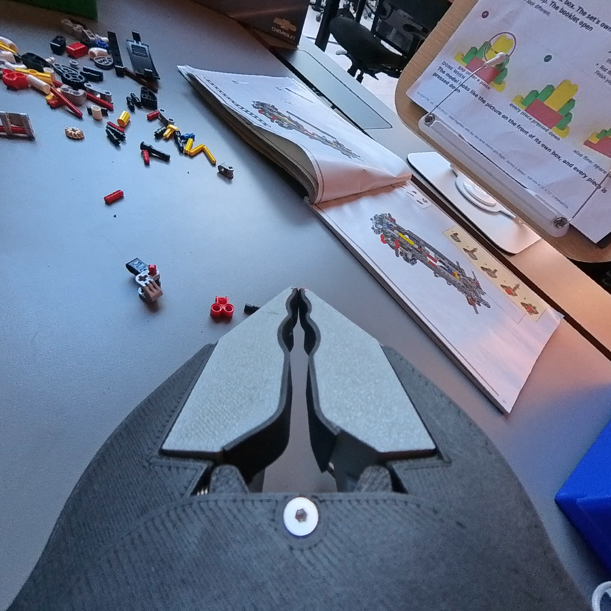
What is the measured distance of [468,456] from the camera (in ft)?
0.206

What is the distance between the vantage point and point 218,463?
61mm

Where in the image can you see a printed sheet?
(532, 87)

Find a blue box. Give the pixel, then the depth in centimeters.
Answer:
(610, 495), 16.9 centimeters

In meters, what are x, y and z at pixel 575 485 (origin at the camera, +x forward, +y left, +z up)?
(0.206, -0.194, -0.130)

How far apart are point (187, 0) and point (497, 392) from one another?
2.503ft

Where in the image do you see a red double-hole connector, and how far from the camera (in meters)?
(222,307), 0.193 meters

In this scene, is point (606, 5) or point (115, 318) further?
point (606, 5)

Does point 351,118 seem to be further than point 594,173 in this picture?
Yes

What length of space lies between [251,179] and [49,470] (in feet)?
0.901

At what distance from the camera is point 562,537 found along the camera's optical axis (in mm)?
193

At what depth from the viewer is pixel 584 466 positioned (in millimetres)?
225

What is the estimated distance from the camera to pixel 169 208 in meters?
0.237

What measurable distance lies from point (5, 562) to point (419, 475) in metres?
0.159

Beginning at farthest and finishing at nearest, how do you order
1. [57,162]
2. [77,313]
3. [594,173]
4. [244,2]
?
[244,2] > [594,173] > [57,162] > [77,313]

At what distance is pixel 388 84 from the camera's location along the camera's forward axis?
9.683ft

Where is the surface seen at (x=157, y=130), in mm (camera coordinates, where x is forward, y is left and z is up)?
(281, 143, 167)

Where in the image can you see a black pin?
(251, 308)

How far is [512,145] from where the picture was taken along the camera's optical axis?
34.6 cm

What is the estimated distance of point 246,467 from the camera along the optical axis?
6.7cm

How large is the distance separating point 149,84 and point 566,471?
1.783ft

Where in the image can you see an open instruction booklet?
(439, 272)
